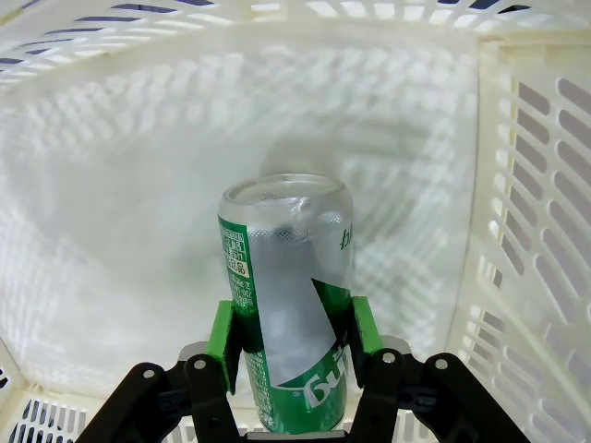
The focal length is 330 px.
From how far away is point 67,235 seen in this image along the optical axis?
0.160 meters

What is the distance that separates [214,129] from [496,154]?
0.132m

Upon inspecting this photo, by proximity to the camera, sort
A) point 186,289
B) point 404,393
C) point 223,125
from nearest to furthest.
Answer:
point 404,393, point 223,125, point 186,289

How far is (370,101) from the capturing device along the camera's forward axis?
13.9 centimetres

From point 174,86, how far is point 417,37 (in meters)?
0.110

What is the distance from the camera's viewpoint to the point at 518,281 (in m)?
0.129

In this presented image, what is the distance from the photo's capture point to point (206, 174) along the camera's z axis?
0.492 feet

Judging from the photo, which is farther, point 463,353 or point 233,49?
point 463,353

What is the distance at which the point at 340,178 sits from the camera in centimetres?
15.3

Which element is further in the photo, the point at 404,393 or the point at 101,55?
the point at 101,55

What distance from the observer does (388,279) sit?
176mm

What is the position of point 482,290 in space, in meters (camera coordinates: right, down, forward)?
(0.102, 0.034, 0.160)

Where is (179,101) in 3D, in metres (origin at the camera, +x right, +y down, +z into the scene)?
(-0.051, -0.056, 0.135)

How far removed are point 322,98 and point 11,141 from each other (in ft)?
0.561

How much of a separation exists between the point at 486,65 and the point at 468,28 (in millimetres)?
24

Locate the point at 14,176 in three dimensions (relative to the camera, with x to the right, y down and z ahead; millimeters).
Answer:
(-162, -30, 143)

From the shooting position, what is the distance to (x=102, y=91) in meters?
0.130

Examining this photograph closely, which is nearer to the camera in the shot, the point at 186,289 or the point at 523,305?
the point at 523,305

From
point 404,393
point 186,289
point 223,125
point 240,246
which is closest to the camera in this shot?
point 404,393

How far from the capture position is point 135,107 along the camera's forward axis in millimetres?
135

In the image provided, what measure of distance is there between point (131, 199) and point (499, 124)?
18.1 centimetres

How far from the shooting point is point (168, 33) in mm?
116

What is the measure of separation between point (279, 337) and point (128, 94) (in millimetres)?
124
